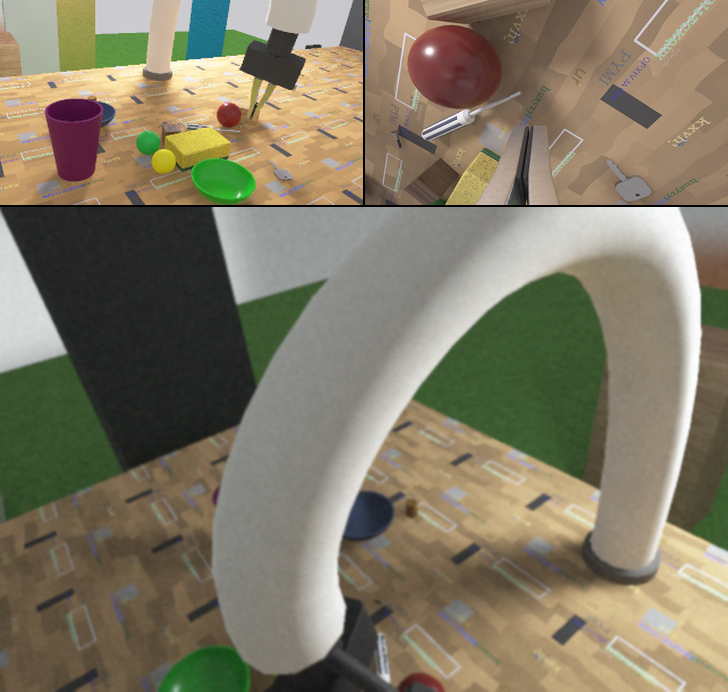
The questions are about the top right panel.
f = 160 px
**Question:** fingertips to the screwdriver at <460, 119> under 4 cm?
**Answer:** No.

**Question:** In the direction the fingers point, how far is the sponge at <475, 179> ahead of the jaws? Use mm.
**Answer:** 20 mm.

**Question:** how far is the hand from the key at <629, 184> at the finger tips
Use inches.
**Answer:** 4.9 in.

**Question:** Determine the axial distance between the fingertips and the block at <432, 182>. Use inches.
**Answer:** 1.4 in.

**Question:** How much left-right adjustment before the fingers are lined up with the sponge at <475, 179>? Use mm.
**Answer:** 54 mm left.

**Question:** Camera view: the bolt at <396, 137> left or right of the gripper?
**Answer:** Left.

